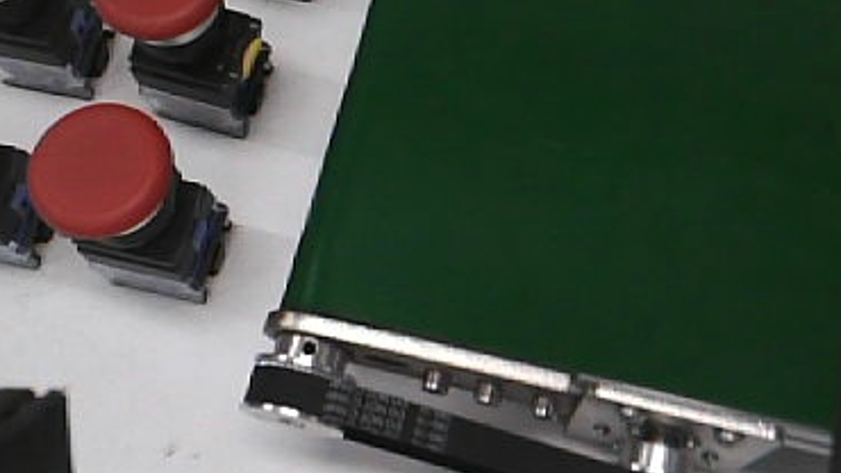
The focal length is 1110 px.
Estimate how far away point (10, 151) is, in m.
0.339
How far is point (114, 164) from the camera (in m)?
0.294
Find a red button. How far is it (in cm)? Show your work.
Position in the image: (101, 167)
Opposite edges: (28, 171), (173, 171)
Size in pixels = 173 - 28 = 145 px
Actual size ≈ 3.8 cm
Depth = focal length * actual size / size in pixels = 1110 * 3.8 / 145 = 29.1 cm
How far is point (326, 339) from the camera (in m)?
0.283
